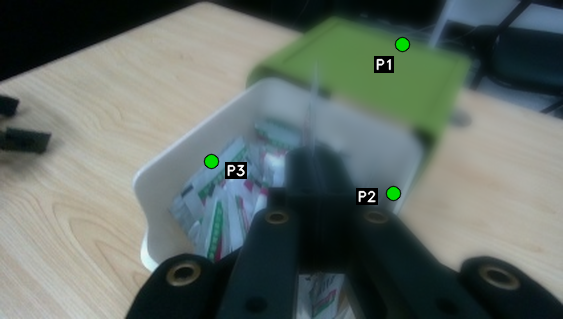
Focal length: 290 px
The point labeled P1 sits 26.7 centimeters from the camera.
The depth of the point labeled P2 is 20.3 centimeters.
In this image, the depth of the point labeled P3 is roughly 20.9 centimeters.
